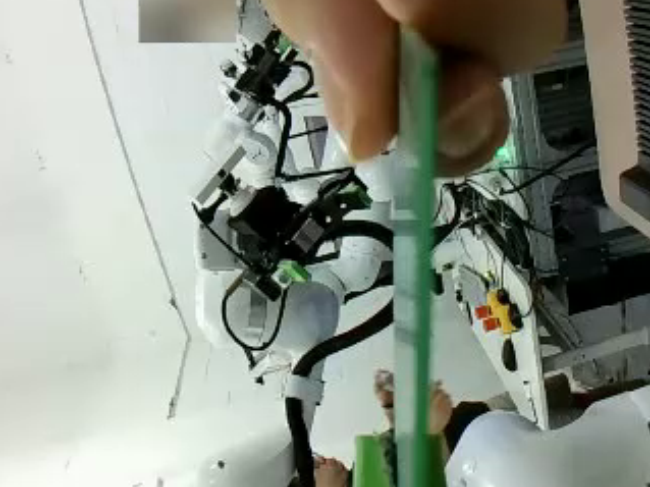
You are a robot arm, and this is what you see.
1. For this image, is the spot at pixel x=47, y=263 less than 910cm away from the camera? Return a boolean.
true
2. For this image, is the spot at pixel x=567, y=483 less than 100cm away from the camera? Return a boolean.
true
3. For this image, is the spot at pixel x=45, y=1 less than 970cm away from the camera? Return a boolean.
true
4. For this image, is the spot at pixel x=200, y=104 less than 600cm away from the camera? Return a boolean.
true
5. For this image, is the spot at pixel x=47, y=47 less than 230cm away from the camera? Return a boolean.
false
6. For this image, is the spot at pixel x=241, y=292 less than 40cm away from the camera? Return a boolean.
false
